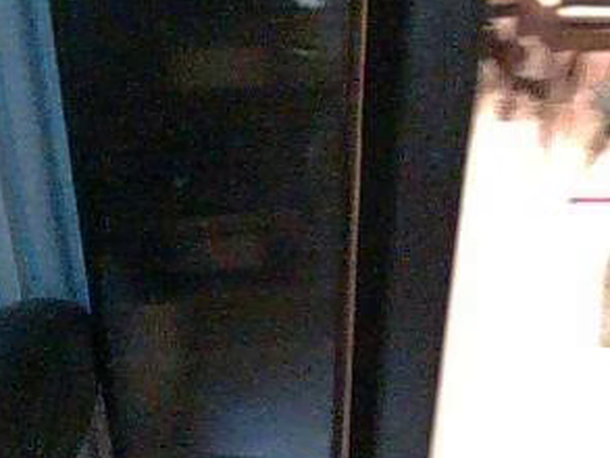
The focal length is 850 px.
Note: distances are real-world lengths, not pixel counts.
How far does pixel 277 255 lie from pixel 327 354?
0.016 metres

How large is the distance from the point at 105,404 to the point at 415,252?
4.2 cm

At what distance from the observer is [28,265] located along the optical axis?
95mm

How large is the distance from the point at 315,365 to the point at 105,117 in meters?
0.039

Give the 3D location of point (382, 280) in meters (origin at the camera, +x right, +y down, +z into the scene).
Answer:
(0.009, 0.006, 0.099)

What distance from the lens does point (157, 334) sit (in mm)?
97

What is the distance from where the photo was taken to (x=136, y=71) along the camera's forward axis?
8.3cm

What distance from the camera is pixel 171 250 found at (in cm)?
9.3

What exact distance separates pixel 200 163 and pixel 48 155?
0.016m

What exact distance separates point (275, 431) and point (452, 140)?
42mm

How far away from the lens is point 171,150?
0.087 m

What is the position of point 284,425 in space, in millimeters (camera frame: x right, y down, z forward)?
(-3, 25, 106)

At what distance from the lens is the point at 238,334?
99mm

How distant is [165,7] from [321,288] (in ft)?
0.114

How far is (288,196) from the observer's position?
9.1 cm

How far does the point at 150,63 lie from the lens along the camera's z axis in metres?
0.083

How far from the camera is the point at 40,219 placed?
93 mm

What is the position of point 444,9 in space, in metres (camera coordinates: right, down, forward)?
(0.013, -0.021, 0.085)
